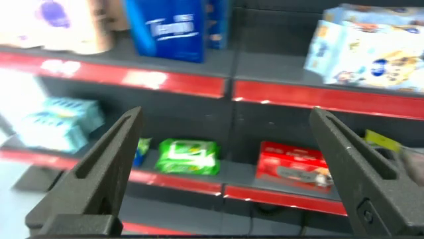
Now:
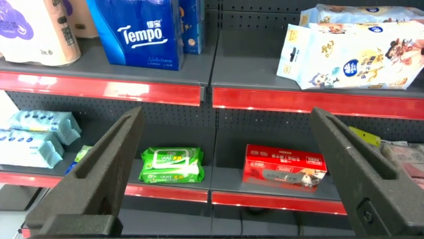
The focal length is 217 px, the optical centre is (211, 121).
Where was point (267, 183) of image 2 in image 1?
[280, 180]
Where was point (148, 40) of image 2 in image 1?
[176, 33]
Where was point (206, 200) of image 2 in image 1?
[218, 194]
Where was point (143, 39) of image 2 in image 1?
[171, 32]
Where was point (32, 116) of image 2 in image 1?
[62, 102]
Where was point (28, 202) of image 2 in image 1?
[50, 184]
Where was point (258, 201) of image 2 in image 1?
[271, 197]
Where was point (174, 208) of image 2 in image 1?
[187, 199]
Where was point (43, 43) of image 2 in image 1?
[79, 33]
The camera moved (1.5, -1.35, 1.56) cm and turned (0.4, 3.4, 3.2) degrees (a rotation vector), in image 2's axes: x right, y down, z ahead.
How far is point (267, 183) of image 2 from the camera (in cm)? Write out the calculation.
Match in image 1: (280, 180)
Lens distortion: small
Corrected for the turn = (280, 180) rotated by (-0.4, -3.4, -3.2) degrees = (269, 177)
Disparity in y = 177 - 183 = -6 px, too small to triangulate
Depth ≈ 69.1 cm
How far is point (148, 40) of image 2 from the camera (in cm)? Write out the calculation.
Match in image 1: (176, 33)
Lens distortion: small
Corrected for the turn = (176, 33) rotated by (-0.4, -3.4, -3.2) degrees = (158, 36)
Disparity in x = 158 - 148 = 10 px
Pixels from centre = 158 - 211 = -53 px
Depth = (focal length · move right - pixels from centre · move ahead) / disparity = (217 · 1.5 - (-53) · 1.56) / 10 = (325.5 - (-82.68)) / 10 = 408.18 / 10 = 40.8 cm
